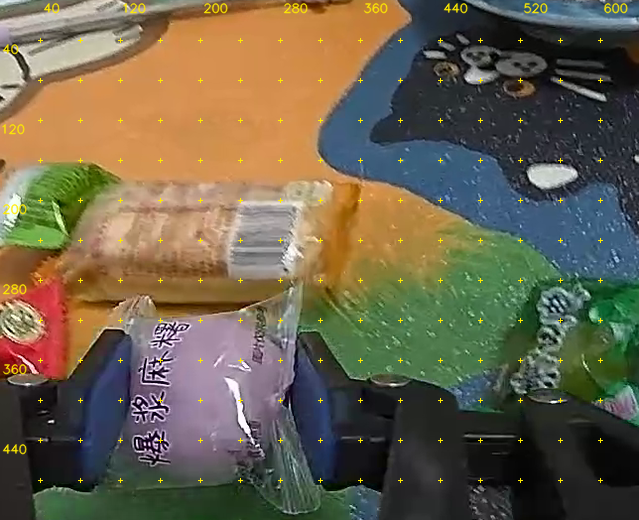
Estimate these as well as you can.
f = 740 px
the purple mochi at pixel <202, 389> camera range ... 12.8 cm
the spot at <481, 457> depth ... 9.7 cm
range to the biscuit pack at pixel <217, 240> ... 22.2 cm
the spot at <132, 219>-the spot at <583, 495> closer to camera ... the spot at <583, 495>
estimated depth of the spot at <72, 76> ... 37.8 cm
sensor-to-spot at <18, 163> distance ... 32.3 cm
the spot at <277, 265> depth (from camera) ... 21.3 cm
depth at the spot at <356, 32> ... 34.7 cm
